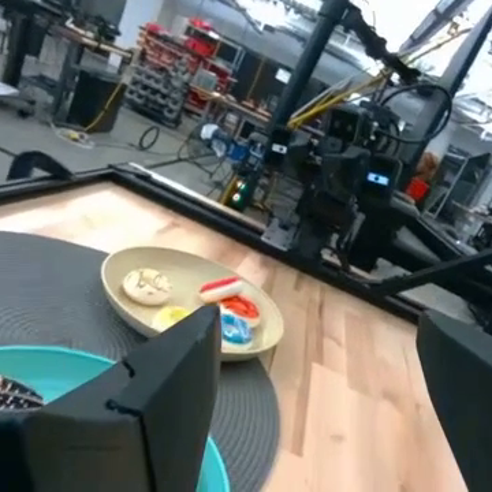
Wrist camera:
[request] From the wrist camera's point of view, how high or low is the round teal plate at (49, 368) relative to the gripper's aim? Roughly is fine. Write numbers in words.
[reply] Down one hundred seven millimetres
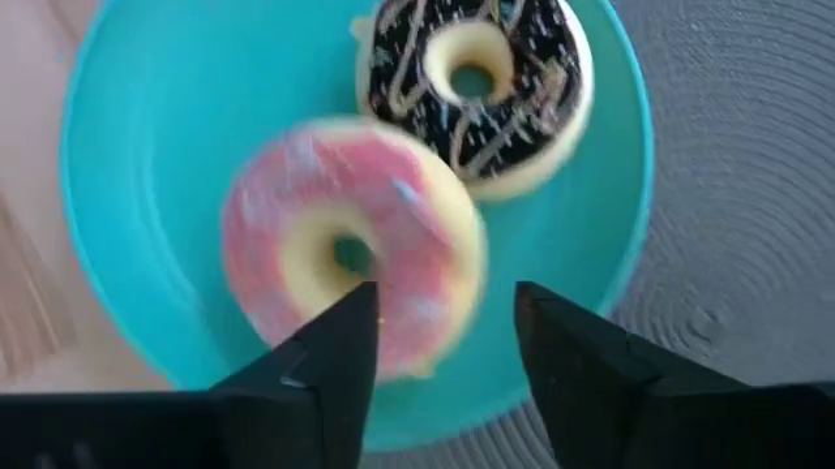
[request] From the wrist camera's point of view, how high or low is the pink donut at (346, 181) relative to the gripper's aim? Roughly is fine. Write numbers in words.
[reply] Up twenty-seven millimetres
